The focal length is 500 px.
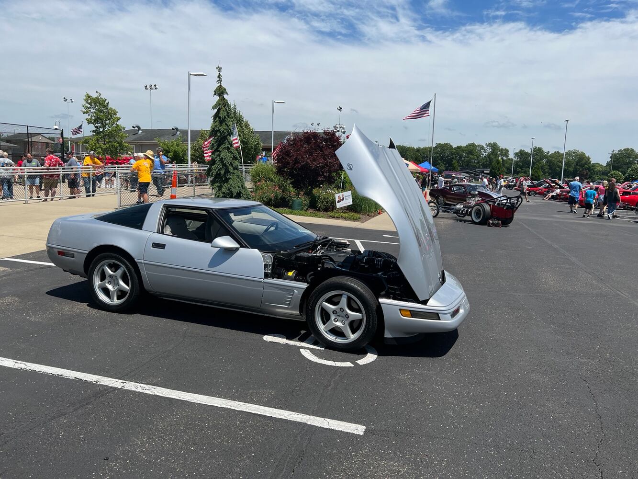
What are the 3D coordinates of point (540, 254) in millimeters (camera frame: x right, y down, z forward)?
(4942, 336, 11125)

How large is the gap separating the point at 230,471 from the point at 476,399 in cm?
201

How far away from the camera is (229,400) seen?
12.1 feet

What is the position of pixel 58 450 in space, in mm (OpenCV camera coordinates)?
(-1565, 1268, 2992)

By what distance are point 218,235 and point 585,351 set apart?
3.92 meters

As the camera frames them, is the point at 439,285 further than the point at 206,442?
Yes

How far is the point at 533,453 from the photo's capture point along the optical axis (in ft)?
10.3

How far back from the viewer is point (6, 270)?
24.0 feet

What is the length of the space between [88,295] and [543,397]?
523cm

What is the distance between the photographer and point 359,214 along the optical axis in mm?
17734

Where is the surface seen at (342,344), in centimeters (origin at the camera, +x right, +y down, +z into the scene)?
(22, 97, 464)

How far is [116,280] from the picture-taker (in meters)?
5.54

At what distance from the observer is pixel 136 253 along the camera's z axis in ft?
17.6

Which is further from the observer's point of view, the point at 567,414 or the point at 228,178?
the point at 228,178

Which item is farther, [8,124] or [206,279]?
[8,124]

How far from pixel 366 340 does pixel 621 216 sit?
2440cm

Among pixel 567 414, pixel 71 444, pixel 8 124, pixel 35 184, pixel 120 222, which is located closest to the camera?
pixel 71 444

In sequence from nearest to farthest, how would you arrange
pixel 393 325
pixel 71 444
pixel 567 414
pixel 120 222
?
pixel 71 444, pixel 567 414, pixel 393 325, pixel 120 222

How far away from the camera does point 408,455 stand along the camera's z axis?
10.1 feet

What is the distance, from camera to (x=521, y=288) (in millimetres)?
7711

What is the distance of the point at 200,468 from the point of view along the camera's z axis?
2877 mm

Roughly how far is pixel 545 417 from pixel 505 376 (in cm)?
73

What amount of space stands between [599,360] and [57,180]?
1712cm
